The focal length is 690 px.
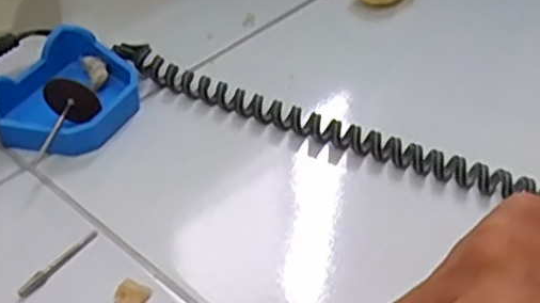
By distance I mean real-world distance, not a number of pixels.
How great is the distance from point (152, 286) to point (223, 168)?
0.333 feet

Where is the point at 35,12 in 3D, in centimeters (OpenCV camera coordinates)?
(-14.5, -8.6, 42.8)

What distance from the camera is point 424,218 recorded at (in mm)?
352

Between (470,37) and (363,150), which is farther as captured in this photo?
(470,37)

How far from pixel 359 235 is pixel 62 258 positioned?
15.2cm

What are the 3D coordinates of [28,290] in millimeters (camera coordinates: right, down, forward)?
(-102, 59, 295)

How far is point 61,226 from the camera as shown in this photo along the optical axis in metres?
0.322

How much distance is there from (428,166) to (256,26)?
6.32 inches

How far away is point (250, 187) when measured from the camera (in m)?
0.386

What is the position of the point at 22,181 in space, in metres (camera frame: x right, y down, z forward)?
(-0.122, 0.015, 0.343)

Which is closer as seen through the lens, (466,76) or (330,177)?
(330,177)

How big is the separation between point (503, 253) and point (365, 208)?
148 millimetres

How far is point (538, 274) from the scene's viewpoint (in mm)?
213

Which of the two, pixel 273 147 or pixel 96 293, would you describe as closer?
pixel 96 293

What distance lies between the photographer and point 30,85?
0.375m

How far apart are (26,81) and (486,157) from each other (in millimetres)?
400

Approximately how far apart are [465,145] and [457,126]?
0.020 metres

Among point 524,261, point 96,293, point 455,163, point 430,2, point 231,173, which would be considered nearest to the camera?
point 524,261

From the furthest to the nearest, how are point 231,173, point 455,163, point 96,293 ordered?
point 231,173 > point 455,163 > point 96,293

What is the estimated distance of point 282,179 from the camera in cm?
38.2

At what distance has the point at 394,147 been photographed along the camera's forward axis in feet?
1.171

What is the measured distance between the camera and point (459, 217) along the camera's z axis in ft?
1.126

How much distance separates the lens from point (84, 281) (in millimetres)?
300
